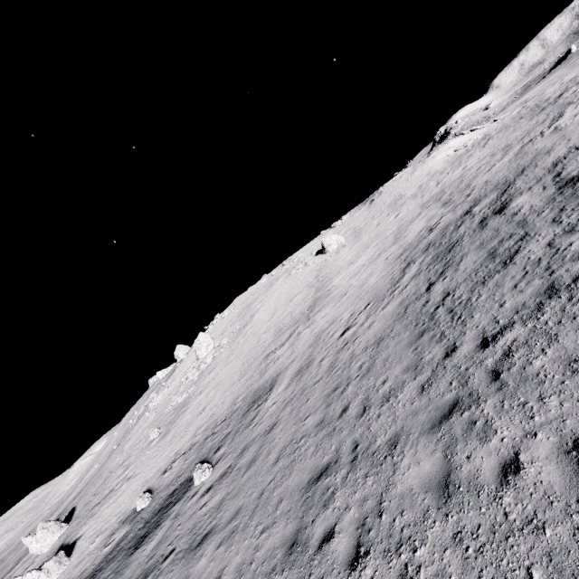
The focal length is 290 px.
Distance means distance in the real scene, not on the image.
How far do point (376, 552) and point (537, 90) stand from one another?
70093mm

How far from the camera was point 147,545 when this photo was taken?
1341 cm

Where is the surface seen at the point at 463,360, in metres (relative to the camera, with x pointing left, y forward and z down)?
(-4.71, 7.82, 1.92)

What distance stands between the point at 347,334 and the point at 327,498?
9891 millimetres

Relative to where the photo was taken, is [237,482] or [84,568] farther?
[84,568]

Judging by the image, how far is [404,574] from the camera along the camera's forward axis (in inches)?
186

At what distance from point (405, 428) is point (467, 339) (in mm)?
3215

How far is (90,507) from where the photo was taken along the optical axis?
91.4ft

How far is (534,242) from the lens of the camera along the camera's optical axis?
10.0 m

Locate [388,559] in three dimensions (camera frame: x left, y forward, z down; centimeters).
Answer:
(-174, 509, 475)

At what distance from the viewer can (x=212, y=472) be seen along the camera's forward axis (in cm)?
1482

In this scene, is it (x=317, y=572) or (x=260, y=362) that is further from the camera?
(x=260, y=362)

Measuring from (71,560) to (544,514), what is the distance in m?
28.7

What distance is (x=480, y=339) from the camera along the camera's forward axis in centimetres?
800

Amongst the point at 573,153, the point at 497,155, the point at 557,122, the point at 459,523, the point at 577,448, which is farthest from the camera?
the point at 497,155

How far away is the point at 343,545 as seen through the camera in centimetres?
597

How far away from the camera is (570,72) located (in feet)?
125

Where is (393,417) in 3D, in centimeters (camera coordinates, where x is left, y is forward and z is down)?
(-288, 806, 357)

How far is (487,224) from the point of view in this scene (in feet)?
47.6

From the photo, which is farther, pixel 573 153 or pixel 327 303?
pixel 327 303

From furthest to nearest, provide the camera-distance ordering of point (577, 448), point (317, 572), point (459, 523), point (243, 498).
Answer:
point (243, 498) → point (317, 572) → point (459, 523) → point (577, 448)

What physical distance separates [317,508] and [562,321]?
734cm

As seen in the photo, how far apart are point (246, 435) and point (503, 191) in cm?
2000
